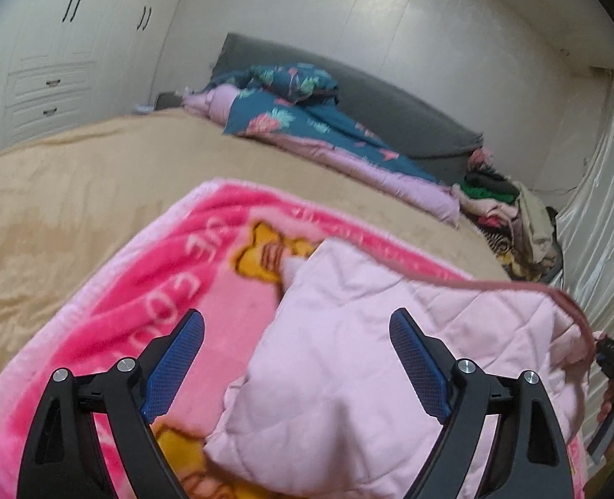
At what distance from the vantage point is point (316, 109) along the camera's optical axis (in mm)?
1201

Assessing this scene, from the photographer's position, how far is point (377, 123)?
5.382 feet

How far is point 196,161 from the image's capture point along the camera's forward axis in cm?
66.9

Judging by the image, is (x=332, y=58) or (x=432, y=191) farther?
(x=332, y=58)

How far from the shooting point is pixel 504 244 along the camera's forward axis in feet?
4.396

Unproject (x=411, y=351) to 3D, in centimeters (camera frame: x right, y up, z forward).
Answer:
(4.1, -4.0, 9.1)

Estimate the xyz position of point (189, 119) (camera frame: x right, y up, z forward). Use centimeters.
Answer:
(-57.4, 64.1, 106.2)

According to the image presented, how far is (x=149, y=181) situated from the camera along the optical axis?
0.483 meters

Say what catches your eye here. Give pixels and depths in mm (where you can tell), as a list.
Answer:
- pink blanket [161,280]: 276 mm
- bed [64,179]
- pink quilted jacket [380,356]

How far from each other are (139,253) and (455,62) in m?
2.411

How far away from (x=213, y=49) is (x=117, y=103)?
94.5 cm

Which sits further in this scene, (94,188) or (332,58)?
(332,58)

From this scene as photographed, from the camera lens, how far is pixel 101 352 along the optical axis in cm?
17.3

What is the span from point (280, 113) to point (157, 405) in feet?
3.892

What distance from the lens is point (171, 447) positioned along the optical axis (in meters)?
0.140

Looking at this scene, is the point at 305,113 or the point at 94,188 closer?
the point at 94,188

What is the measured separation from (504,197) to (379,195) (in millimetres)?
1109

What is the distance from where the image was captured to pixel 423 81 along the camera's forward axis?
159.0 centimetres
